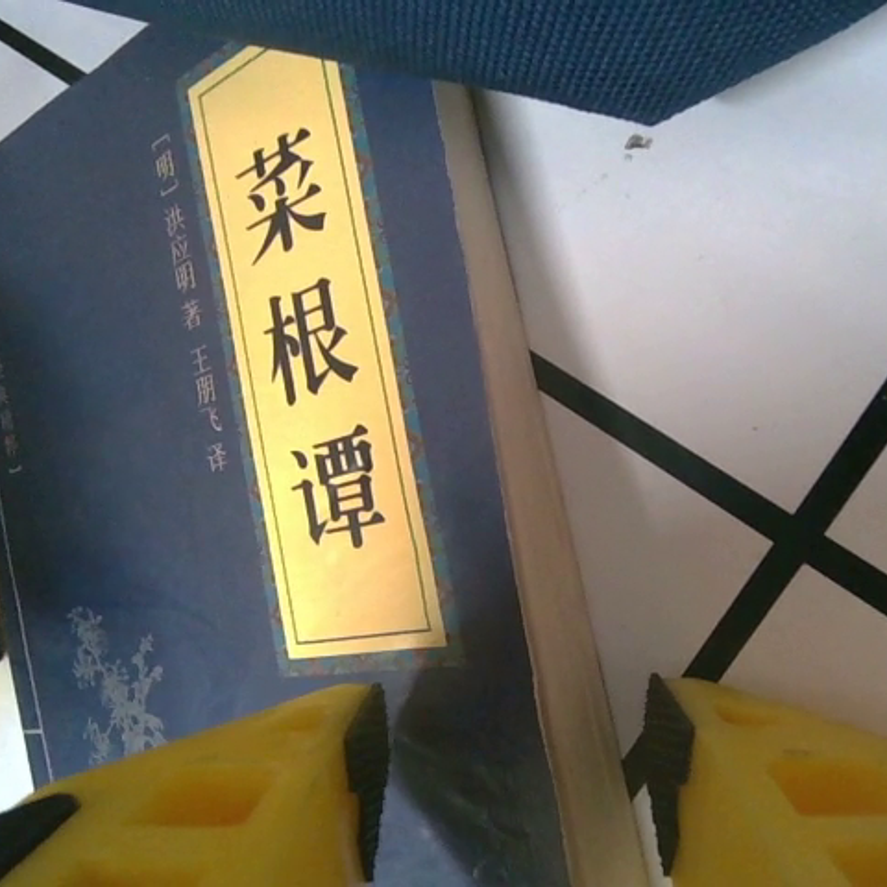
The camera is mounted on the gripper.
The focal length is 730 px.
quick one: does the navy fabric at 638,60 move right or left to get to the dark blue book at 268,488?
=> left
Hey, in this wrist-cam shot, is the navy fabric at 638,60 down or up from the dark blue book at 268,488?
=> up
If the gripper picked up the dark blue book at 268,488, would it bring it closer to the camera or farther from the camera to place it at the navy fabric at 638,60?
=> closer
